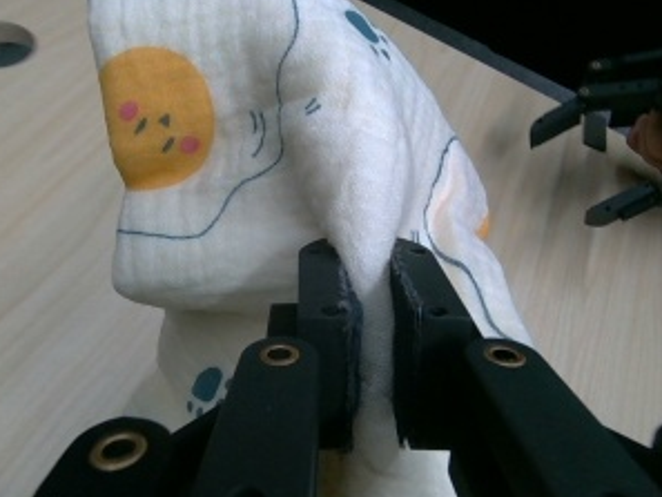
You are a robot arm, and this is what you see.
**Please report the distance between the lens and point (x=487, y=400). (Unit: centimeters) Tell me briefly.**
Measured from the camera, point (x=487, y=400) is 6 cm away.

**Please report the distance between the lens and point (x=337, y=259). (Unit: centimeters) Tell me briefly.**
Measured from the camera, point (x=337, y=259) is 9 cm away.

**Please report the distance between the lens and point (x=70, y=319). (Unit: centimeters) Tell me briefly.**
Measured from the camera, point (x=70, y=319) is 25 cm away.

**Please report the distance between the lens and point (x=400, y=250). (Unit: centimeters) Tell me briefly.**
Measured from the camera, point (x=400, y=250) is 9 cm away.

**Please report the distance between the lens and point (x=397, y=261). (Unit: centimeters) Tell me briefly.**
Measured from the camera, point (x=397, y=261) is 9 cm away.

